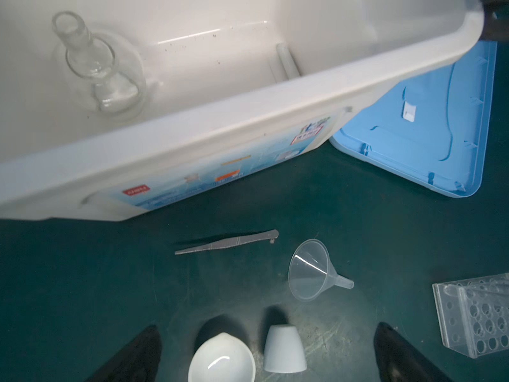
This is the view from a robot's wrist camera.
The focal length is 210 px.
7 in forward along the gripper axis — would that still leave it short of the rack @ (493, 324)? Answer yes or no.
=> No.
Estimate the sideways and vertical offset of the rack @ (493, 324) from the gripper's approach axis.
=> Right 28.0 cm, down 14.2 cm.
